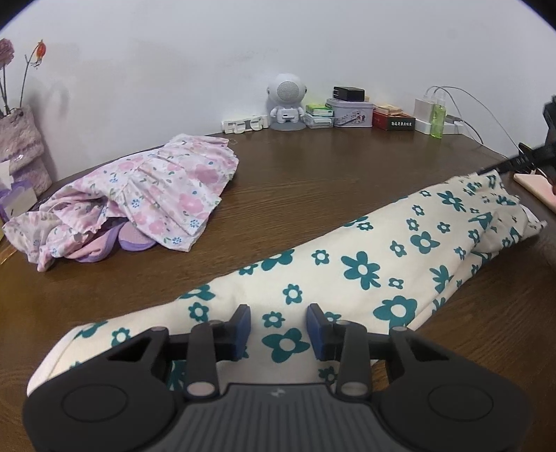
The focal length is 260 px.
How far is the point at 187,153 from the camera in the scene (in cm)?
30.7

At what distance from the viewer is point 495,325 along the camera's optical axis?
0.145 meters

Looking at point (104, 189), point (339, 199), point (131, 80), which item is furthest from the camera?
point (131, 80)

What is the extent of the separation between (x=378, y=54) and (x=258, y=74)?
32.7 centimetres

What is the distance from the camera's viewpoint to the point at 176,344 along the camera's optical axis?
0.283 feet

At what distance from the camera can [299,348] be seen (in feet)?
0.436

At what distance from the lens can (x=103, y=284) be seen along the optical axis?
0.209 m

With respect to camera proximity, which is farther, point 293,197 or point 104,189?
point 293,197

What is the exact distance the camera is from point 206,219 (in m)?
0.269

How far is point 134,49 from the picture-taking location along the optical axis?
43.4 cm

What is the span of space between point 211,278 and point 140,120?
52.4 centimetres

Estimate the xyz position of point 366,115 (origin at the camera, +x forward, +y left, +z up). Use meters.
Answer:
(0.579, -0.215, 0.275)

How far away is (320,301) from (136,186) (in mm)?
225

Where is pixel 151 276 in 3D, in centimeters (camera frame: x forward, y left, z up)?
(21.6, 11.5, -4.4)

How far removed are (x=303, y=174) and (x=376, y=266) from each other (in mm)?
214

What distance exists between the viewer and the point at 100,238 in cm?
23.2

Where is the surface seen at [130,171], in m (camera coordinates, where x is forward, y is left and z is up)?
(0.263, 0.168, 0.065)

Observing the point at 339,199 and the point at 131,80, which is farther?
the point at 131,80

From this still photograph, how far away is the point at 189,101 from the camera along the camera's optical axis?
54.5cm

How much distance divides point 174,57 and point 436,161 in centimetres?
59.7

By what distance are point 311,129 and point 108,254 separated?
0.488m

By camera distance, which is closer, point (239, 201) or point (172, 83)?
point (239, 201)

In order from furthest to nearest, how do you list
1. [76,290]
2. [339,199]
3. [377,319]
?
1. [339,199]
2. [76,290]
3. [377,319]
